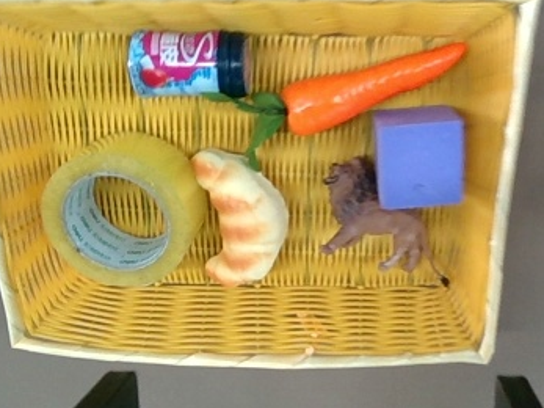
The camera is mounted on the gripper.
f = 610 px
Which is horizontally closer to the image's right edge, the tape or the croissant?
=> The croissant.
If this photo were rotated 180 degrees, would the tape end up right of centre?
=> Yes.
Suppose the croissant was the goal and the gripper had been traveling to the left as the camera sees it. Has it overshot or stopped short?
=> Stopped short.
